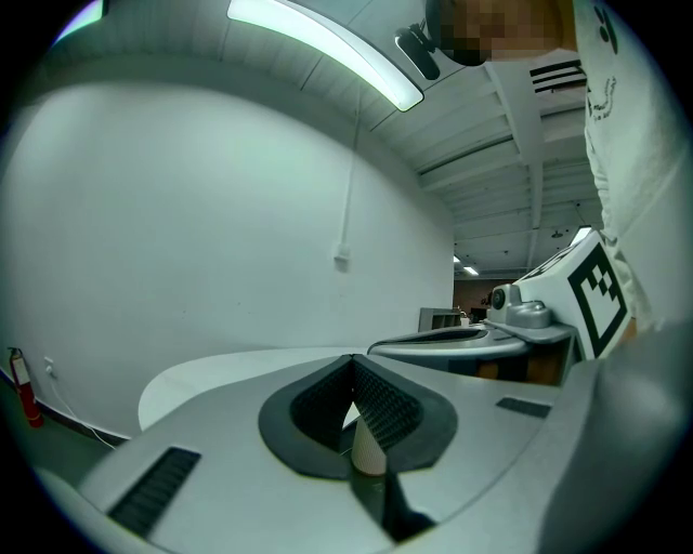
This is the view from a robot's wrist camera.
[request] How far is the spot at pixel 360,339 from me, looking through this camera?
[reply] 109.3 cm
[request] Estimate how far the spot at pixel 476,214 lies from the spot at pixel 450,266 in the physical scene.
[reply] 114.1 cm
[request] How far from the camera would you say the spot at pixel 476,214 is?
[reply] 223.3 cm
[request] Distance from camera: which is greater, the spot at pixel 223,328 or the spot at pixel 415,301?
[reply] the spot at pixel 415,301
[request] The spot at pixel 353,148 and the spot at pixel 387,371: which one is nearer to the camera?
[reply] the spot at pixel 387,371
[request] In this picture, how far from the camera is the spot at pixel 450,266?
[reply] 210.3 cm
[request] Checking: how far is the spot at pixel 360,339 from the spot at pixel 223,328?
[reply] 82.9 cm
